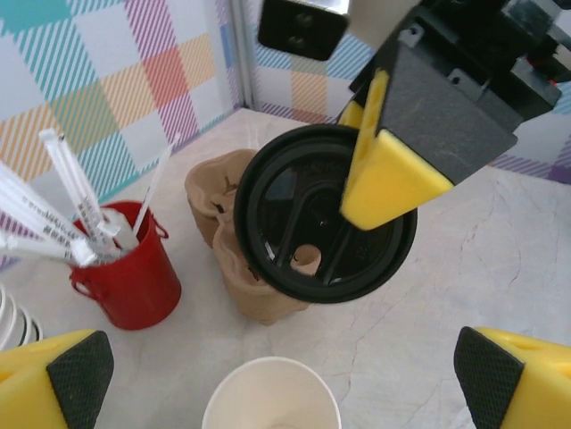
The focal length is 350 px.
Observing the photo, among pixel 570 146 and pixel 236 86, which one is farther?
pixel 236 86

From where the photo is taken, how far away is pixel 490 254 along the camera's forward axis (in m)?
0.45

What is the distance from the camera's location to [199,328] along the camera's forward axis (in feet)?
1.30

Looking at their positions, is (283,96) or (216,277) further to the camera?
(283,96)

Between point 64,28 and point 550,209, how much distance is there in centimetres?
73.6

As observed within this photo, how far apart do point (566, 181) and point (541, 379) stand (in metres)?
0.71

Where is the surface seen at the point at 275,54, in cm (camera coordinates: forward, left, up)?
(76.8, 1.1, 35.5)

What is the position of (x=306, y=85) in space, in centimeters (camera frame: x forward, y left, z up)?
(77.5, -5.8, 28.8)

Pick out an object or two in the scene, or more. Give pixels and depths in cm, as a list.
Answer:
- black lid (326, 214): 16.4 cm

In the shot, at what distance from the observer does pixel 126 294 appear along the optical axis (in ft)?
1.17

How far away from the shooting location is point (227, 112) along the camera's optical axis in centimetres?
83.8

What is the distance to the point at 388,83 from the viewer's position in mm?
131

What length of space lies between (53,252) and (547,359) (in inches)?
12.41

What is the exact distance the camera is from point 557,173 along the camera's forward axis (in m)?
0.60

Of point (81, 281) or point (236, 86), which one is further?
point (236, 86)

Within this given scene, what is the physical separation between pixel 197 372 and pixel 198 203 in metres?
0.18

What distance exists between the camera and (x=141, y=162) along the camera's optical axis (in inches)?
26.07

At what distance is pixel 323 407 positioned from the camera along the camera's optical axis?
0.794 feet
